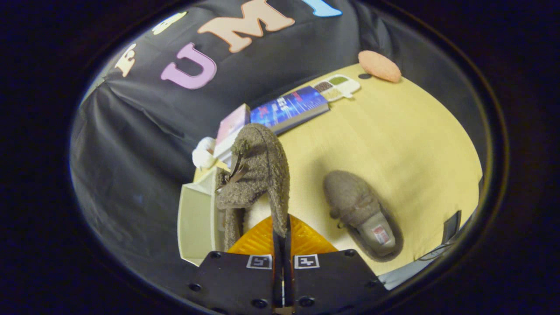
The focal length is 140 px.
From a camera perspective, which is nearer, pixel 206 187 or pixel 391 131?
pixel 391 131

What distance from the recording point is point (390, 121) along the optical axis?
292mm

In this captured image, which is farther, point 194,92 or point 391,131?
point 194,92

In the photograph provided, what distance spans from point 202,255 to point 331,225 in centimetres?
38.4

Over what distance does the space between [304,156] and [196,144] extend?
91.1 centimetres

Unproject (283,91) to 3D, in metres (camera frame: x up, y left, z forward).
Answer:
(0.449, 0.001, 0.694)

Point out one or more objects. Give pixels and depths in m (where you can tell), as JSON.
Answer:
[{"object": "table", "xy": [393, 144], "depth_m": 0.270}, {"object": "box", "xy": [197, 218], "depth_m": 0.350}, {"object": "fuzzy shoe", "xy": [258, 174]}]

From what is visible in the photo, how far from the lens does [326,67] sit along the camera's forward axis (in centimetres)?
54.6

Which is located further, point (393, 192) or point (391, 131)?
point (391, 131)

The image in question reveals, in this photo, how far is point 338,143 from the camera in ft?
1.178

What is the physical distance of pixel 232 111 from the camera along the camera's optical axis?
0.774 meters

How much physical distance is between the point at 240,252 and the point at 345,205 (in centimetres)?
19.5

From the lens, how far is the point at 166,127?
0.730 metres

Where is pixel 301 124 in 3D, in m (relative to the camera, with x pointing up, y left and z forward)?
(0.149, -0.060, 0.455)

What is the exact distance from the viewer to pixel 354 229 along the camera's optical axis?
20.3cm

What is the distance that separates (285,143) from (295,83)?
457mm

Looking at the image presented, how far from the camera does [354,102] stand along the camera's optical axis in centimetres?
38.1

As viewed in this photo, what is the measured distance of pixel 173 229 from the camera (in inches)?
22.11
